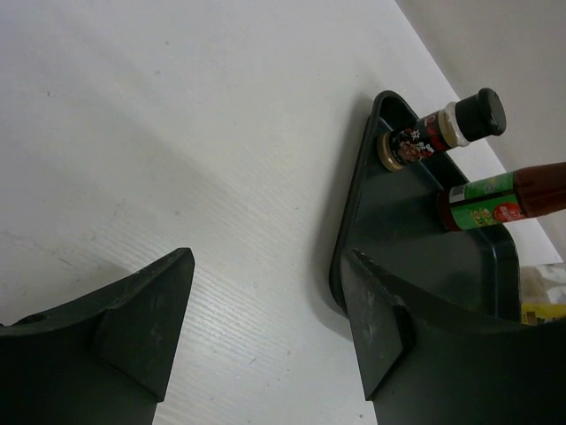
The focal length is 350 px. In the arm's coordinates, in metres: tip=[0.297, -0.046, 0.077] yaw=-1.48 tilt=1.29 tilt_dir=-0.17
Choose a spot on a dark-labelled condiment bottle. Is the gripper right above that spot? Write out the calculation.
Dark-labelled condiment bottle: at (469, 119)
Spot straight below the gripper: (193, 274)
Gap right in the picture ≈ 0.185 m
Gap up in the picture ≈ 0.131 m
Picture right, in the arm's axes = (cos(yaw), sin(yaw)) = (cos(-1.48), sin(-1.48)) = (0.091, -0.996)
Picture up, in the arm's axes = (-sin(yaw), cos(yaw)) = (0.996, 0.091)
Move = gap right × picture right + gap up × picture up = 0.185 × (0.091, -0.996) + 0.131 × (0.996, 0.091) = (0.147, -0.172) m
Goal = tip + move = (0.297, -0.046) + (0.147, -0.172) = (0.444, -0.218) m
Distance to move = √(0.147² + (-0.172)²) = 0.226 m
Lined up (within 0.02 m)? 0.226 ≥ 0.02, so no
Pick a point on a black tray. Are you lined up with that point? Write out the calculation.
Black tray: at (469, 269)
Spot straight below the gripper: (193, 274)
Gap right in the picture ≈ 0.368 m
Gap up in the picture ≈ 0.038 m
Picture right, in the arm's axes = (cos(yaw), sin(yaw)) = (cos(-1.48), sin(-1.48)) = (0.091, -0.996)
Picture up, in the arm's axes = (-sin(yaw), cos(yaw)) = (0.996, 0.091)
Move = gap right × picture right + gap up × picture up = 0.368 × (0.091, -0.996) + 0.038 × (0.996, 0.091) = (0.071, -0.363) m
Goal = tip + move = (0.297, -0.046) + (0.071, -0.363) = (0.368, -0.409) m
Distance to move = √(0.071² + (-0.363)²) = 0.370 m
Lined up (within 0.02 m)? 0.370 ≥ 0.02, so no
